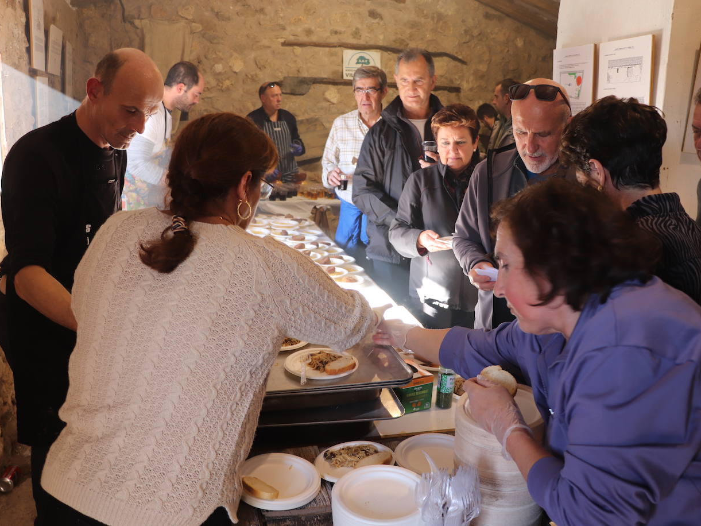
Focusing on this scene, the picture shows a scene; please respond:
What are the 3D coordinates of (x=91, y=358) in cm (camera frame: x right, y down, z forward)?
(-53, 20, 122)

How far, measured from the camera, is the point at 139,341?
1179 mm

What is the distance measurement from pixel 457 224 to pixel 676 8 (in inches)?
56.0

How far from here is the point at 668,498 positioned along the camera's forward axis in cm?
94

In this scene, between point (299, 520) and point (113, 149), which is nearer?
point (299, 520)

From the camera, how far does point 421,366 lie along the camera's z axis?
195 centimetres

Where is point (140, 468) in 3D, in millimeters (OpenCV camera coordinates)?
(-410, 403, 1157)

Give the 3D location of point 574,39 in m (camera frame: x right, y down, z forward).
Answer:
(1.32, -1.31, 3.41)

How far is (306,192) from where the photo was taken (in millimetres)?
6031

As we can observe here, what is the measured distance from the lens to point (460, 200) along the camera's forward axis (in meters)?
3.05

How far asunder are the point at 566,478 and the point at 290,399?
0.84m

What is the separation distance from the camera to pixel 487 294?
96.5 inches

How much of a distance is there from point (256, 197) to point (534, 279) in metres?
0.67

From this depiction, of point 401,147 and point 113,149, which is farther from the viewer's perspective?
point 401,147

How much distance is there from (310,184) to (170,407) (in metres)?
6.15

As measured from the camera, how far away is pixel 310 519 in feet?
4.16

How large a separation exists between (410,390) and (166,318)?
820mm

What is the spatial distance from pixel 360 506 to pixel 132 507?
45cm

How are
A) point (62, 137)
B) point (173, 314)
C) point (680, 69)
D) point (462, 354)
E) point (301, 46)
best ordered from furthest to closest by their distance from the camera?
point (301, 46) → point (680, 69) → point (62, 137) → point (462, 354) → point (173, 314)

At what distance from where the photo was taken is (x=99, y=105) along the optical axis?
198 centimetres

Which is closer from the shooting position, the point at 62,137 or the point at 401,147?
the point at 62,137

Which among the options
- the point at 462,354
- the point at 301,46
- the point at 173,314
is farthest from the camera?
the point at 301,46

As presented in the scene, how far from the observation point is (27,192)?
1772mm
